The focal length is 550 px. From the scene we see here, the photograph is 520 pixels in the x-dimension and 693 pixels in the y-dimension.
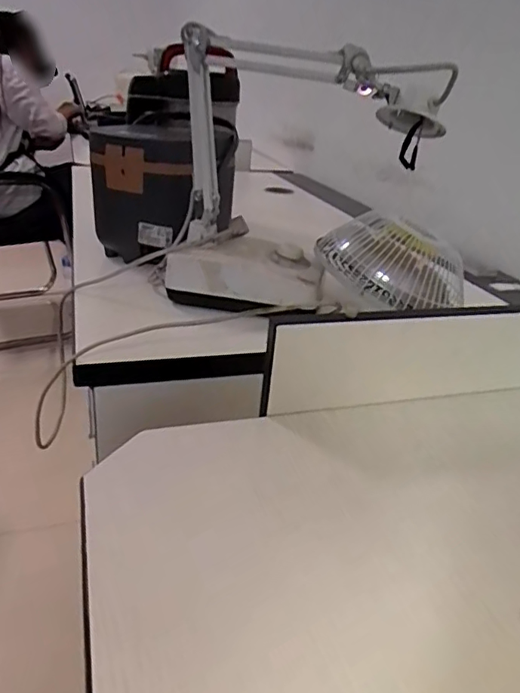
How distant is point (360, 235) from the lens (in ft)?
2.101

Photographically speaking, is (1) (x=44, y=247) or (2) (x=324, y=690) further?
(1) (x=44, y=247)

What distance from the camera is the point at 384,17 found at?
28.98 inches

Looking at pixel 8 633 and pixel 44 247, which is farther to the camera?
pixel 44 247

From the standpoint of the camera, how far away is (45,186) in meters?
2.064

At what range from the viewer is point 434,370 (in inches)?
20.89

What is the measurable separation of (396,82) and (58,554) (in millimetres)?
1559

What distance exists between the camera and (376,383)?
519mm

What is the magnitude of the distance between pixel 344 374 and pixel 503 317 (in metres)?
0.163

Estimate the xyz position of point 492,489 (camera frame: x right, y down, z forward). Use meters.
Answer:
(0.176, 0.108, 0.421)

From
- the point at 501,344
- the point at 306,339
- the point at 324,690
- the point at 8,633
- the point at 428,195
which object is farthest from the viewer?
the point at 8,633

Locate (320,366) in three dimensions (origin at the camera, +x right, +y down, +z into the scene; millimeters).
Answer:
(54, 18, 494)

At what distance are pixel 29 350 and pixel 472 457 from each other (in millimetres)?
2117

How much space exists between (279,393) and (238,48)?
0.444 meters

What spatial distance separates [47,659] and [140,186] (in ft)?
5.335

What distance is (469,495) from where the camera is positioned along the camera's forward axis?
41.6 cm

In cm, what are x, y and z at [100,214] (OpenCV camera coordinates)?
(-24.1, -19.9, 83.2)

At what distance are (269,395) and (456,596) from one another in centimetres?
22.0

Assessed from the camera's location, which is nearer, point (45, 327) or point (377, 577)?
point (377, 577)

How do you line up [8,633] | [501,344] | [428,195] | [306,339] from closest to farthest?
1. [306,339]
2. [501,344]
3. [428,195]
4. [8,633]

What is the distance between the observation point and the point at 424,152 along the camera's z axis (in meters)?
1.060

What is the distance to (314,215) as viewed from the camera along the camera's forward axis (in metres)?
1.578

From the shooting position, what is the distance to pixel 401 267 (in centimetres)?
62.4
